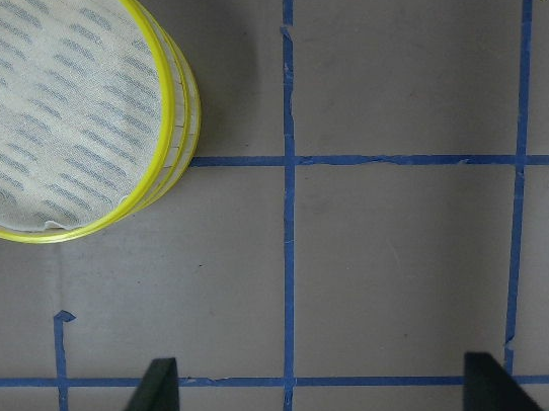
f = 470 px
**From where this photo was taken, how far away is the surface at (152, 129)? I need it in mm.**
391 millimeters.

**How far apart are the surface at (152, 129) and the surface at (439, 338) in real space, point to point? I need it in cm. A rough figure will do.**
36 centimeters.

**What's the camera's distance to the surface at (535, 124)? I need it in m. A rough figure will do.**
0.47 meters.

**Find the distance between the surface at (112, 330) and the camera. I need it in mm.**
509 millimeters.

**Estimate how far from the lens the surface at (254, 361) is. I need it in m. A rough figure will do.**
0.51 meters.

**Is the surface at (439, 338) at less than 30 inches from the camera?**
Yes.

